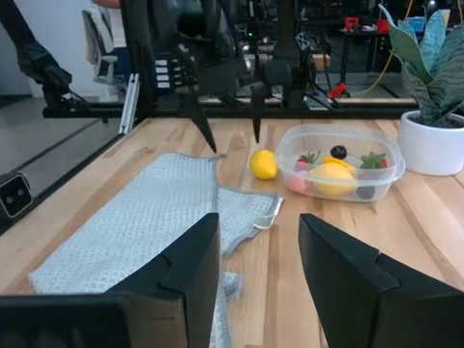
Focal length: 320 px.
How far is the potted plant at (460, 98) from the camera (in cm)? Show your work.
Real span ≈ 20.4 cm
Endpoints: (458, 171), (463, 21)
Apparent span = √((463 - 458)² + (171 - 21)²) = 150 px
Distance = focal length × real span / apparent span = 320 × 20.4 / 150 = 43.5 cm
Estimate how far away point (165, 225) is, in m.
0.36
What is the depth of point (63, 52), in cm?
369.8
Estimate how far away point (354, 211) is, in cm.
38.7
